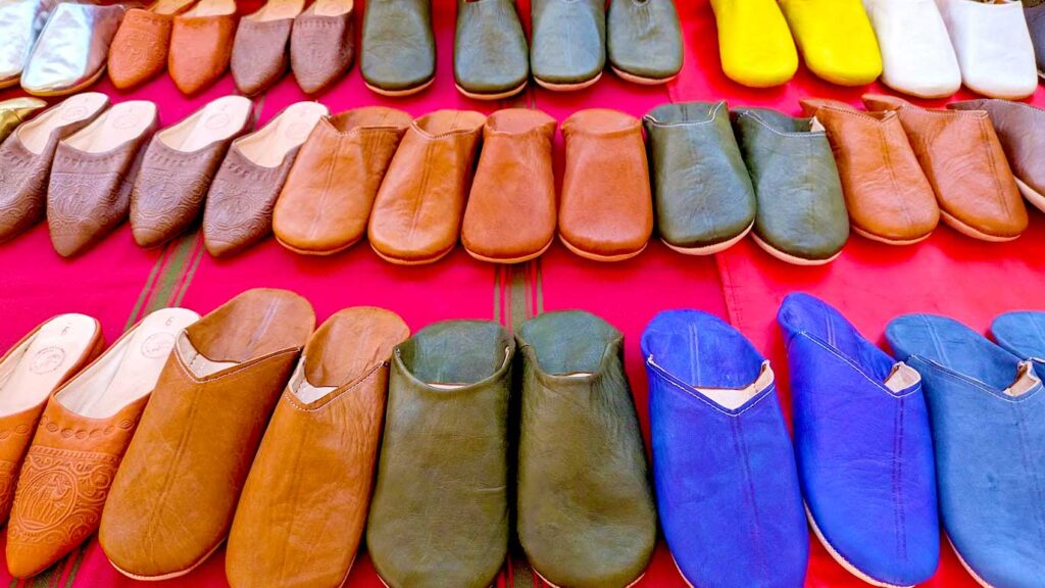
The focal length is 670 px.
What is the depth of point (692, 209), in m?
0.61
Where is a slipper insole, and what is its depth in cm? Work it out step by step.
Position in the image: (127, 366)
Edge pixels: (76, 412), (191, 310)
Apparent size = √((191 − 76)² + (412 − 310)²) = 154 px
True size ≈ 13.1 cm
Depth = focal length × true size / apparent size = 670 × 13.1 / 154 = 57.0 cm
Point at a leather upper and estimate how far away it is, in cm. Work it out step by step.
Position in the image: (202, 433)
Edge pixels: (131, 574), (275, 291)
Apparent size = √((275 − 131)² + (574 − 291)²) = 318 px
True size ≈ 23.4 cm
Depth = focal length × true size / apparent size = 670 × 23.4 / 318 = 49.3 cm
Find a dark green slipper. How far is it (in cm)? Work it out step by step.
Position in the image: (581, 457)
Edge pixels: (564, 312), (596, 587)
Apparent size = √((596 − 564)² + (587 − 312)²) = 277 px
True size ≈ 19.8 cm
Depth = focal length × true size / apparent size = 670 × 19.8 / 277 = 47.9 cm
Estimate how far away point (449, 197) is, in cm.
62.7
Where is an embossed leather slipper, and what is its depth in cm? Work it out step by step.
Position in the image: (85, 445)
Edge pixels: (11, 575), (164, 308)
Apparent size = √((164 − 11)² + (575 − 308)²) = 308 px
True size ≈ 23.1 cm
Depth = focal length × true size / apparent size = 670 × 23.1 / 308 = 50.3 cm
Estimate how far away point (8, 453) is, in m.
0.51
